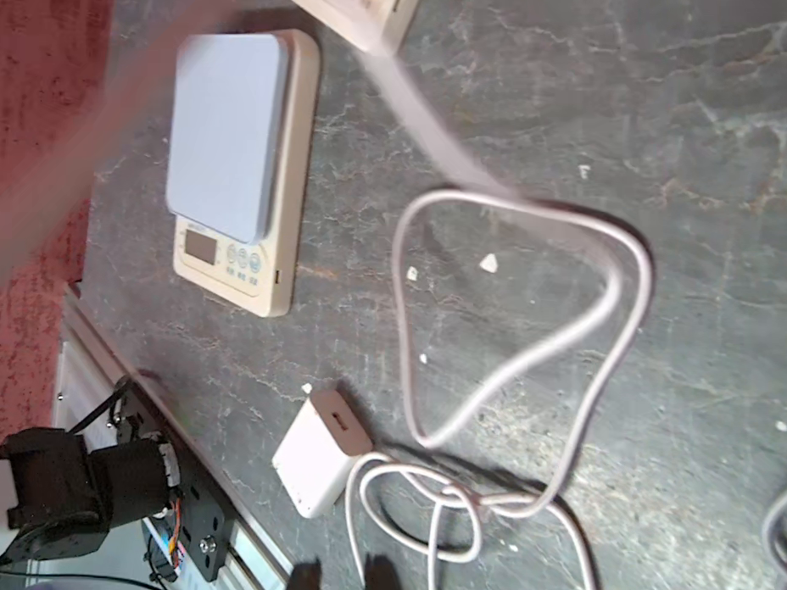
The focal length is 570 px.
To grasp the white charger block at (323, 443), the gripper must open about 2.6 inches.
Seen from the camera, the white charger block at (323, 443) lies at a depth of 13.3 inches.
